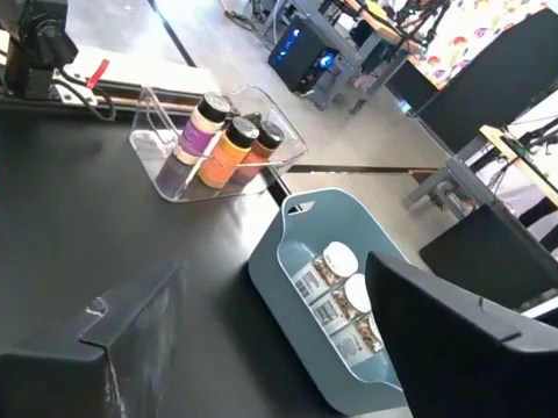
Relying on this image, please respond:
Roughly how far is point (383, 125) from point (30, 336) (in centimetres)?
437.6

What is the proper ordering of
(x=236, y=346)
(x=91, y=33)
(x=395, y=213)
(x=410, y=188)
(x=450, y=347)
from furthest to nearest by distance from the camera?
(x=410, y=188), (x=395, y=213), (x=91, y=33), (x=236, y=346), (x=450, y=347)

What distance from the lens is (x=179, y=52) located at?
2.763 metres

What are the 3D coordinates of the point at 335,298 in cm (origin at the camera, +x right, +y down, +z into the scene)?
(6.8, 11.1, 47.5)

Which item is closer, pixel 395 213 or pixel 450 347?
pixel 450 347

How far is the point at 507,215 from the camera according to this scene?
2.544 metres

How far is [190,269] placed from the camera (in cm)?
47.6

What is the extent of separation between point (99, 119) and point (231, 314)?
355 mm

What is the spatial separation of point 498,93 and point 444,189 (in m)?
1.920

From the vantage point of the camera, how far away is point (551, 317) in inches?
47.67

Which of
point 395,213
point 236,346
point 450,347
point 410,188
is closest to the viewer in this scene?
point 450,347

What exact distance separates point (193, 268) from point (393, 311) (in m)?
0.414

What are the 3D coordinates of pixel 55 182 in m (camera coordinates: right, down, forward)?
(-0.274, -0.032, 0.441)

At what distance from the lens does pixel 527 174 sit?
250.9 cm

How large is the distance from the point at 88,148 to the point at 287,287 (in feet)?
1.090

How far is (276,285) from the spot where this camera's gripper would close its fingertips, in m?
0.375

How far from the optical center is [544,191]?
8.087 ft

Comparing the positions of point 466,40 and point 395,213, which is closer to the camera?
point 395,213

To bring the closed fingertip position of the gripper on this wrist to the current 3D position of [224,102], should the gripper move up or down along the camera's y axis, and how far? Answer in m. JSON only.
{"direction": "up", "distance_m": 0.179}

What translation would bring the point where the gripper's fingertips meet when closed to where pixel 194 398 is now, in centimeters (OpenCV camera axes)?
(-8.8, 17.5, 26.8)

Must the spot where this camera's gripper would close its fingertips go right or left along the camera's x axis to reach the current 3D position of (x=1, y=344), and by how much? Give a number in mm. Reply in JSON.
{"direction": "left", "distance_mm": 241}

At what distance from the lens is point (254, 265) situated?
50.9 centimetres

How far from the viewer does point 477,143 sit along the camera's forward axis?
111.23 inches

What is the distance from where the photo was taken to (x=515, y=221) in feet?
8.331

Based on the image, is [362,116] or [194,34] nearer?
[194,34]

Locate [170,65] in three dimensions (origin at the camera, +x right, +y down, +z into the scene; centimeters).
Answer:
(-22.7, -29.8, 76.9)

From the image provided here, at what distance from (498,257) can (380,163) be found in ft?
4.514
